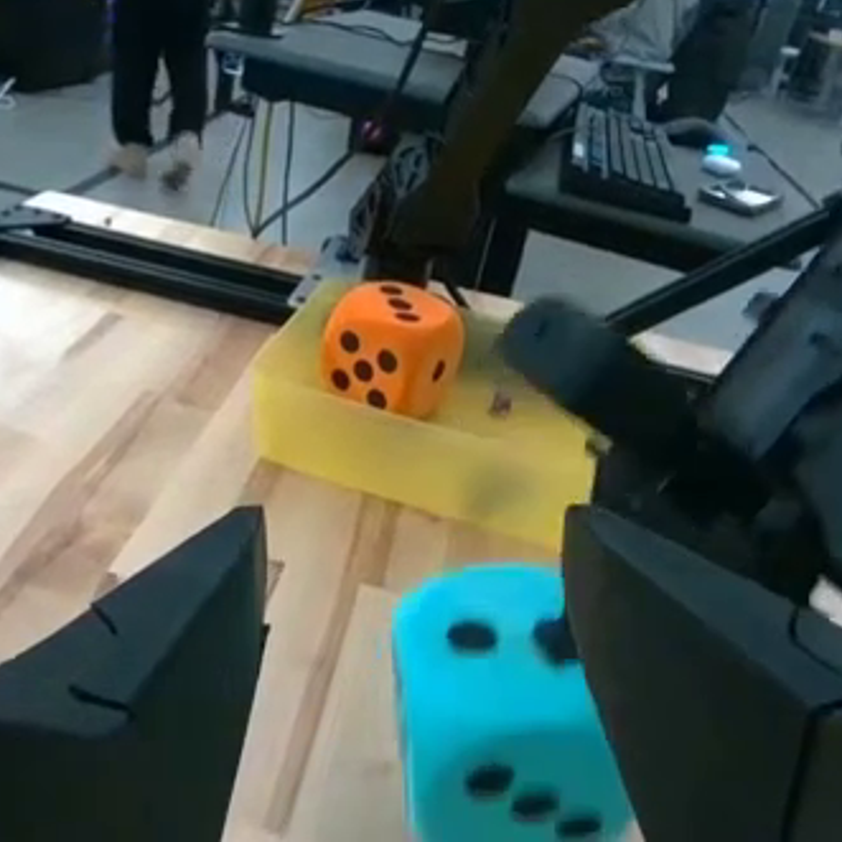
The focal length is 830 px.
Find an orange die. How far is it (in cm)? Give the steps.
Location: (393, 344)
Endpoints: (323, 326), (458, 364)
Size in pixels = √((458 - 323)² + (364 - 326)²) = 140 px
Physical size ≈ 10.4 cm
Depth = focal length · physical size / size in pixels = 830 · 10.4 / 140 = 61.7 cm
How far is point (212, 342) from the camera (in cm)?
67.5
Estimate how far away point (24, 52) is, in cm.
439.0
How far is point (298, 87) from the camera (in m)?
1.072
